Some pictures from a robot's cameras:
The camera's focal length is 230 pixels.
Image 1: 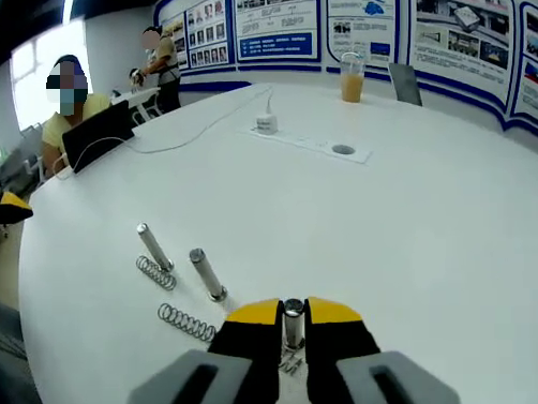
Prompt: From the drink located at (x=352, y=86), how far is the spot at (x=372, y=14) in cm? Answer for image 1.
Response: 149.6 centimeters

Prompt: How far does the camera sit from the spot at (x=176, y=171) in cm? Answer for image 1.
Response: 37.2 centimeters

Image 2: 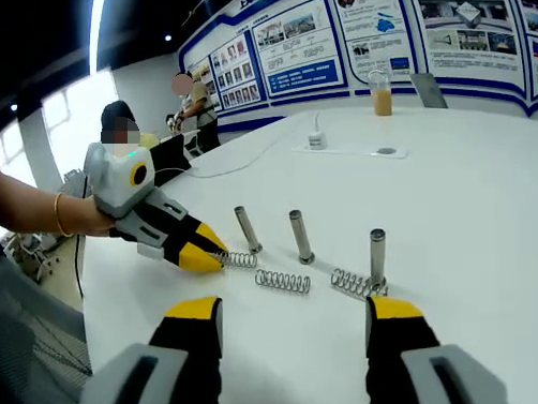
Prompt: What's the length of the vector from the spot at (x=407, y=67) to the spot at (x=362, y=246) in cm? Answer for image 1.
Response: 119.4 centimeters

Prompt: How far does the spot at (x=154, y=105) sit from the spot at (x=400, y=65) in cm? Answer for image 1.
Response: 218.9 centimeters

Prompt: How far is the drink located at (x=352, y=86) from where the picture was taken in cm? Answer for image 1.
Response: 62.5 centimeters

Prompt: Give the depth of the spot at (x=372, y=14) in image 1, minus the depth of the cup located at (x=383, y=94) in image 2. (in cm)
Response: 60.8 centimeters

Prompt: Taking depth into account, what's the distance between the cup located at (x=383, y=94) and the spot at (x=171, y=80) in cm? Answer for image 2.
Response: 486.5 centimeters

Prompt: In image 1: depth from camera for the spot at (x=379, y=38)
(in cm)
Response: 137.3 centimeters

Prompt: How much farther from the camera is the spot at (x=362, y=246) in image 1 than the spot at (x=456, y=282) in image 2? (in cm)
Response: 7.9 centimeters

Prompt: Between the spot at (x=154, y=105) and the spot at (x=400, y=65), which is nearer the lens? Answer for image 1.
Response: The spot at (x=400, y=65)

